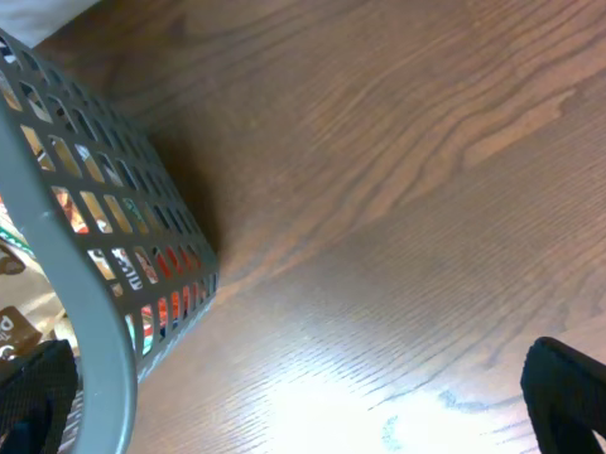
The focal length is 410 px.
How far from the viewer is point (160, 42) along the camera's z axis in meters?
0.432

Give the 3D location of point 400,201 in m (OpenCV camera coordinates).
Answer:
(0.096, -0.026, 0.404)

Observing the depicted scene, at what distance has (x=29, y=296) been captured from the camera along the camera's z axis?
14.75 inches

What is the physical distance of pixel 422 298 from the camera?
1.324ft

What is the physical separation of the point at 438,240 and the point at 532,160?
115 millimetres

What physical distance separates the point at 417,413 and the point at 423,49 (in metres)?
0.359

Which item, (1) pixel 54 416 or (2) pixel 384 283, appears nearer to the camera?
(1) pixel 54 416

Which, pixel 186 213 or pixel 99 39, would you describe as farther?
pixel 99 39

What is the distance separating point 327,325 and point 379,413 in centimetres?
10.2

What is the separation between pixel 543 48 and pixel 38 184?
42.7 centimetres

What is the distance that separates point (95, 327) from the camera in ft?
0.490

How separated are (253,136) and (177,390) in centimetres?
28.3

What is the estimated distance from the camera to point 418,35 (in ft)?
1.302

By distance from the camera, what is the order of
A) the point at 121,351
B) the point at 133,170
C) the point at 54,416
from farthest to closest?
1. the point at 133,170
2. the point at 121,351
3. the point at 54,416

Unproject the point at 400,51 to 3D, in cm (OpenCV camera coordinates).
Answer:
(9.6, -17.3, 40.0)

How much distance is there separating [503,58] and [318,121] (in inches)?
7.29

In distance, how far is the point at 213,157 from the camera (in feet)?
1.404

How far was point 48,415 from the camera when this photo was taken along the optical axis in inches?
3.42

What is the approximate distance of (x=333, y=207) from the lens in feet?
1.354

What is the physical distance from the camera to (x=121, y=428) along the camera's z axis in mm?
147

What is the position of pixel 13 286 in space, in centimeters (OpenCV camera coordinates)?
(-26.6, 5.5, 37.3)

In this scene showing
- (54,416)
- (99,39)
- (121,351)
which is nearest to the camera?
(54,416)

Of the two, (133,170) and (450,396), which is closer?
(133,170)
